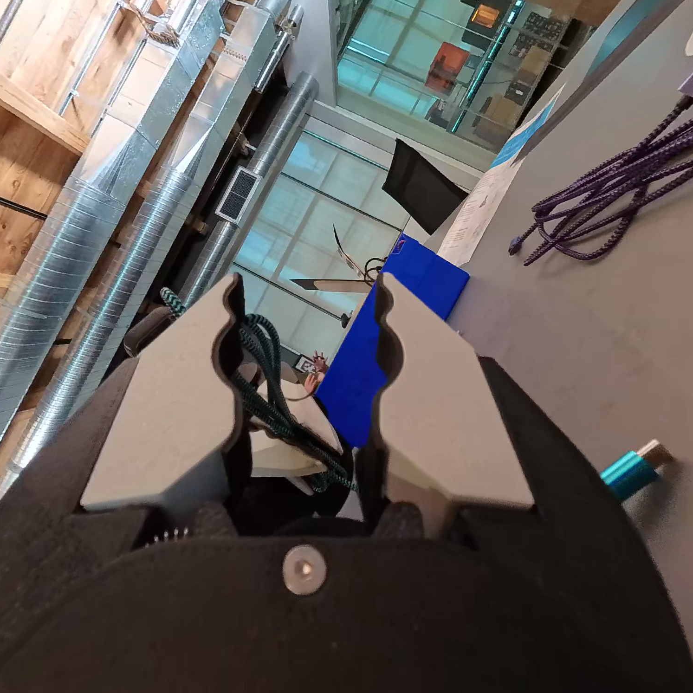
The estimated depth of the point at (223, 246) from the camera is 461.2 cm.
The point at (157, 27) lies at roughly 235.2 cm from the camera.
Measured from the camera, the point at (670, 199) is 18.6 cm away.
Along the camera's viewing axis, the point at (372, 597) is 5.1 cm out.
As the crow flies, the point at (223, 246) to the point at (197, 430) is 499.4 cm.
From where the picture was taken, the point at (197, 430) is about 7.2 cm away.
